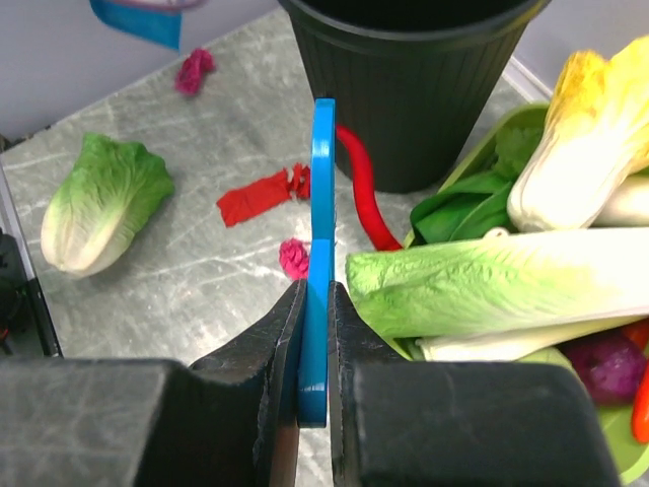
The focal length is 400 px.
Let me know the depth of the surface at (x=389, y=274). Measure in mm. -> ~333 mm
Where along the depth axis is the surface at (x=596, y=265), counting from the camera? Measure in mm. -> ~311 mm
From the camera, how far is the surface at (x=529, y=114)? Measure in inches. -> ~18.1 in
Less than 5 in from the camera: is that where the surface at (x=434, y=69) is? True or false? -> false
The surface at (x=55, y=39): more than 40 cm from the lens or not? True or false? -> true
